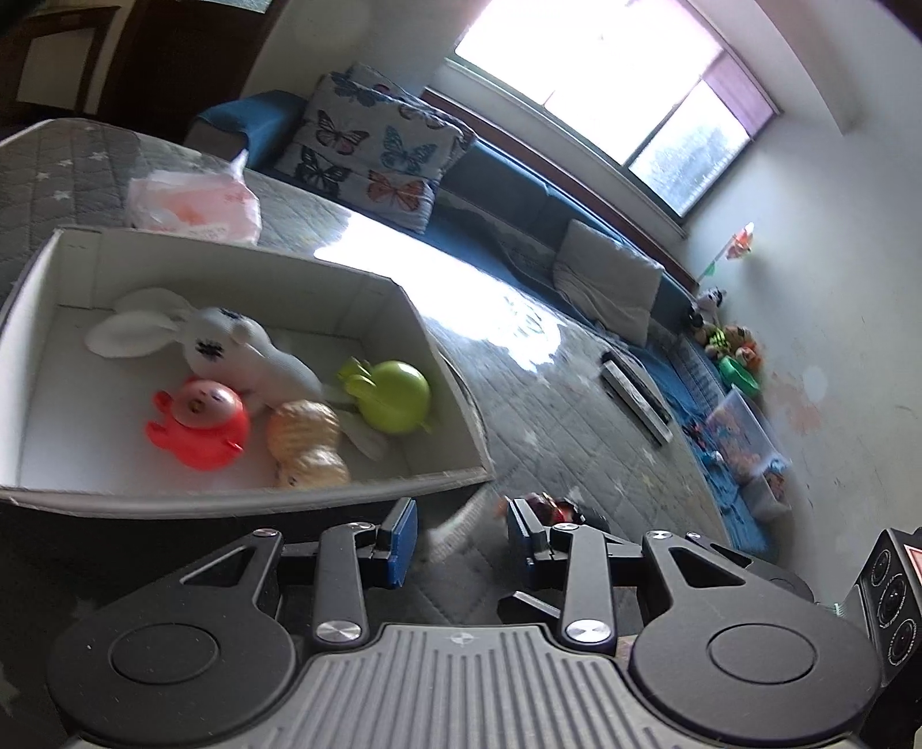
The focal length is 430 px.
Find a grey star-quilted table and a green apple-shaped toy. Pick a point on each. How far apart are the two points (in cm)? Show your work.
Grey star-quilted table: pixel (577, 427), depth ≈ 48.9 cm
Green apple-shaped toy: pixel (395, 395), depth ≈ 26.9 cm
Difference across the image ≈ 17.7 cm
Depth difference = 48.9 - 26.9 = 22.0 cm
Distance = sqrt(difference across the image^2 + depth difference^2) = sqrt(17.7^2 + 22.0^2) = 28.2 cm
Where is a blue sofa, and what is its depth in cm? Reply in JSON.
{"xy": [519, 196], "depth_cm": 178.3}
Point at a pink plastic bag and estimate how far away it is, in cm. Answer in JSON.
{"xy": [193, 205], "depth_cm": 27.7}
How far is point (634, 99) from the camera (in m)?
2.12
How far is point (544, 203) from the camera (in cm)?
183.0
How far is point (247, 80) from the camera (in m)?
1.31
